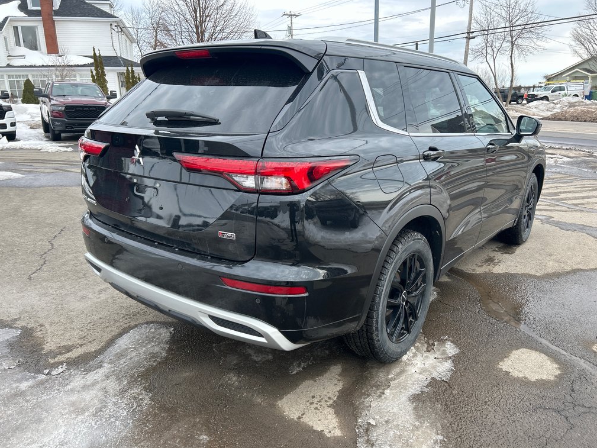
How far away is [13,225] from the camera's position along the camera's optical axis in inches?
221

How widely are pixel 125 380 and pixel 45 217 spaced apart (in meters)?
4.06

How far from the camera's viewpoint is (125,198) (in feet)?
8.51

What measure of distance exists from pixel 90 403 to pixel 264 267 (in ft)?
4.21

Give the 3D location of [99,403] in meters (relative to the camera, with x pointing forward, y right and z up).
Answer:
(2.54, -1.06, -0.96)

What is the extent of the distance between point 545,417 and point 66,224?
5.34 m

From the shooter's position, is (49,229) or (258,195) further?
(49,229)

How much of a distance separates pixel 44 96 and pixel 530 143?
581 inches

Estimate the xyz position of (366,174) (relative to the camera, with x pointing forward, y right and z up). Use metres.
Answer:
(2.37, 0.34, 0.25)

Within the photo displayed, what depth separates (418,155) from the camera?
2785mm

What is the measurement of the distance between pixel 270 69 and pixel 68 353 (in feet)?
7.11

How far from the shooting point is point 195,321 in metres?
2.42

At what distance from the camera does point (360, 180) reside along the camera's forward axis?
7.63ft

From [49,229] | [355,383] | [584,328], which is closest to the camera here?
[355,383]

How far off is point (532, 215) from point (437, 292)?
80.9 inches

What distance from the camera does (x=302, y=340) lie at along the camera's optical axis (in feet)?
7.55

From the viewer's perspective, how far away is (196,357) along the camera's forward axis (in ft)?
9.76

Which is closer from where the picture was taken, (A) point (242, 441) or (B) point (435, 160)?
(A) point (242, 441)

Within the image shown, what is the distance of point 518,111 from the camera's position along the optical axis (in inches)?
1326

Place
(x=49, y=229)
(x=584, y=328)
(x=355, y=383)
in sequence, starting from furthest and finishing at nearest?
1. (x=49, y=229)
2. (x=584, y=328)
3. (x=355, y=383)

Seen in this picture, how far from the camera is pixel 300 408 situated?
8.25ft

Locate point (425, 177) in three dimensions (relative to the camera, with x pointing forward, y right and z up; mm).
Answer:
(2807, 752, 273)

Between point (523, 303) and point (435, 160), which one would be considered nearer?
point (435, 160)
